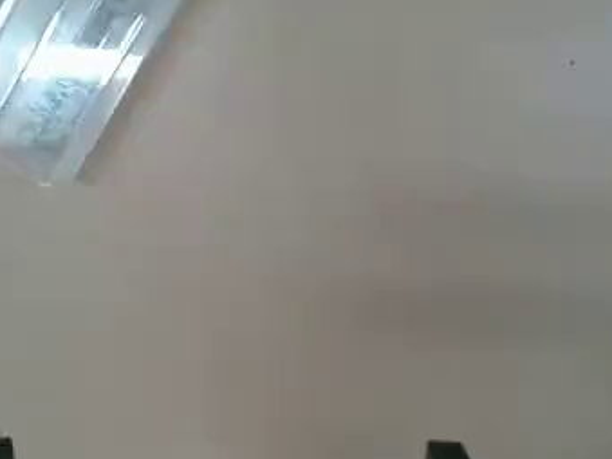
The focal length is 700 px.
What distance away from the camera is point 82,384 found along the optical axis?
66.2 centimetres

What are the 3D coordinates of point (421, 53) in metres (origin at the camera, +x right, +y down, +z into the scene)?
(0.102, -0.156, 0.628)

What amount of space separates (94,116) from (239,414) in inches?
12.25

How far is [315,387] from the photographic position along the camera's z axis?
67.1 cm

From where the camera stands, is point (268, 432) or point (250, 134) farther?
point (268, 432)

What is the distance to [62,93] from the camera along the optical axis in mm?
607

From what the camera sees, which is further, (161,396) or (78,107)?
(161,396)

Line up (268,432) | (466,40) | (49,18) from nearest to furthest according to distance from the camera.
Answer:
(49,18) → (466,40) → (268,432)

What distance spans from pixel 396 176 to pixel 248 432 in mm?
282

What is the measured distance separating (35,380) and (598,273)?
0.541 metres

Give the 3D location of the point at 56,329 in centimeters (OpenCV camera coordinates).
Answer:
(-23.7, 9.5, 65.4)

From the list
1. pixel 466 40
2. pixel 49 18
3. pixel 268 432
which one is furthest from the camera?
pixel 268 432

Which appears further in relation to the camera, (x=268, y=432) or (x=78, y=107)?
(x=268, y=432)

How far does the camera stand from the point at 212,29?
618 mm

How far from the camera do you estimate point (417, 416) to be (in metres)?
0.678

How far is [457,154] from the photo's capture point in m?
0.643

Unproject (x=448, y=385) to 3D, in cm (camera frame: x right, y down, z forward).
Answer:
(13.4, 14.8, 67.5)

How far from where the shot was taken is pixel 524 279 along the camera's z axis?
0.662 m

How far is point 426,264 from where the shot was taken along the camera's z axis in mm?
656

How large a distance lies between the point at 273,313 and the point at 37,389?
24.1 cm

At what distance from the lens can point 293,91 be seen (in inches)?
24.76

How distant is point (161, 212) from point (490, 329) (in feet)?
1.067

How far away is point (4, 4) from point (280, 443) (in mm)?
472
